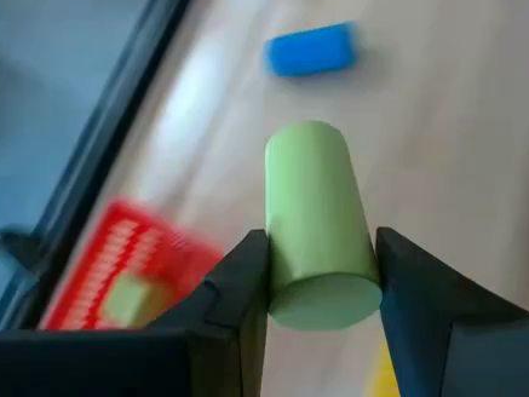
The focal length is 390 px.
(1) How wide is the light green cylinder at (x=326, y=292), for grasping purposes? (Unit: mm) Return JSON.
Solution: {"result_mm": 27}
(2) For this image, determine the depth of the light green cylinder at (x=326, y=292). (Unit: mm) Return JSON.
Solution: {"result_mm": 94}
